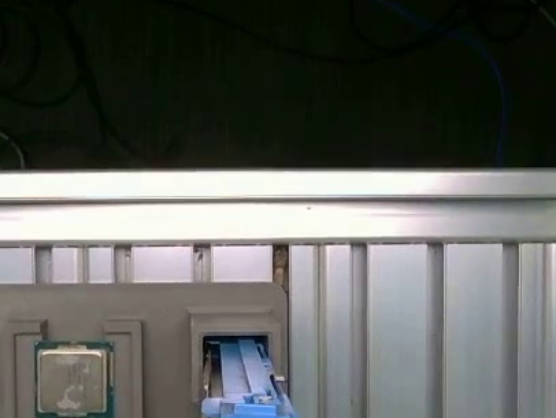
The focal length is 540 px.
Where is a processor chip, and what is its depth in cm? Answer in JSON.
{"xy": [73, 372], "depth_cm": 25.2}
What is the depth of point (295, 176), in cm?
27.4
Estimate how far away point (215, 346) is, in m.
0.230
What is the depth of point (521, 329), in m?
0.280
